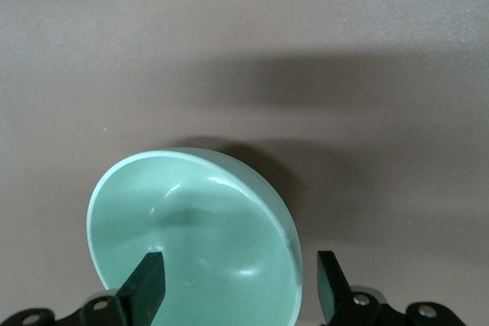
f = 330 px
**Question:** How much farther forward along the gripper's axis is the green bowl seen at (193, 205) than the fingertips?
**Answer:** About 6.1 centimetres along the axis.

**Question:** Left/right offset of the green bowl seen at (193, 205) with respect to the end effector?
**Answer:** My estimate is 3.5 centimetres to the left.

